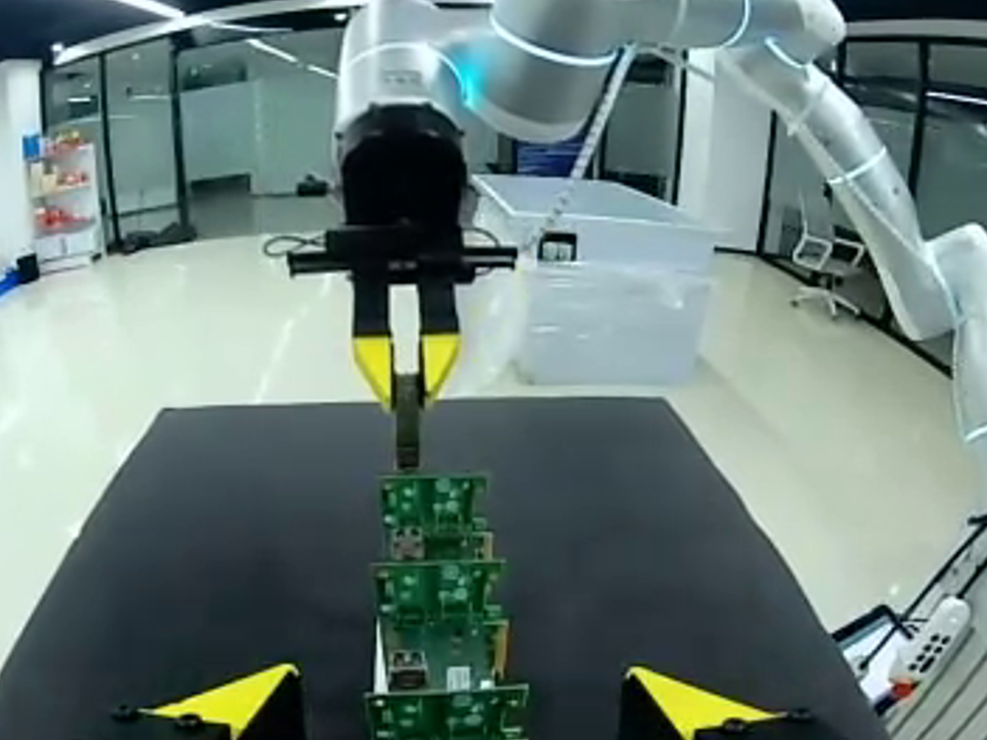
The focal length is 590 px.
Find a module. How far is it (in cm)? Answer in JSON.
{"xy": [451, 735], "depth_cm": 23.6}
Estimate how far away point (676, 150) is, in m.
4.761
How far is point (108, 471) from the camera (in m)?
1.951
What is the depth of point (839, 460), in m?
2.195
